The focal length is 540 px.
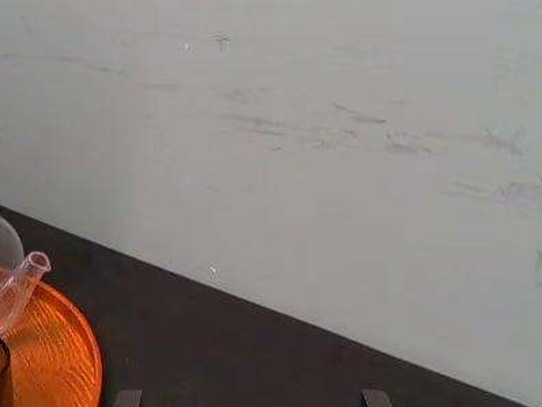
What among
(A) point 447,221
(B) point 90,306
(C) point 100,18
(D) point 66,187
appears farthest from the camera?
(D) point 66,187

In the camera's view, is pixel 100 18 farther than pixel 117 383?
Yes

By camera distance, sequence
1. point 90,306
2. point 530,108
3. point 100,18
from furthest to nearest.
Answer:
1. point 100,18
2. point 90,306
3. point 530,108

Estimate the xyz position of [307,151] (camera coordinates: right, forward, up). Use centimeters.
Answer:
(2.8, 43.2, 4.0)

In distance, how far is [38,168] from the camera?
576mm

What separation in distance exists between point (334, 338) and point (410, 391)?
3.13 inches

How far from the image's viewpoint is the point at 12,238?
37.4 centimetres

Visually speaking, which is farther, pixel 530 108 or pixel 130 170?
pixel 130 170

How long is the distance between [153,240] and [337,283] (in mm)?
193

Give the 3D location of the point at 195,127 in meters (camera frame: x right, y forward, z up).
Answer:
(-0.067, 0.473, 0.066)

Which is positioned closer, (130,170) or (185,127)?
(185,127)

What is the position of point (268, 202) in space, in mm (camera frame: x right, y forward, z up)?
(-2, 460, 1)

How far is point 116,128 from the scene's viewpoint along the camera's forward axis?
51.4cm

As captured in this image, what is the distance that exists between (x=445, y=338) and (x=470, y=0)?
242 mm

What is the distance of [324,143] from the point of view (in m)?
0.423

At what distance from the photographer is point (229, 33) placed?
1.427ft

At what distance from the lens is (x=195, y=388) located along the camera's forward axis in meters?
0.369

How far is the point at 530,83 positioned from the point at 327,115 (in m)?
0.136

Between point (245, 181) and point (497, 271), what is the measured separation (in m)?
0.209

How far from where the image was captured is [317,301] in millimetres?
463

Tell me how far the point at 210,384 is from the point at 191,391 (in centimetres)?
1.6

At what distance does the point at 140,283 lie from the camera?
0.498m

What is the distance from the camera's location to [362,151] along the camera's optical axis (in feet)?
1.350
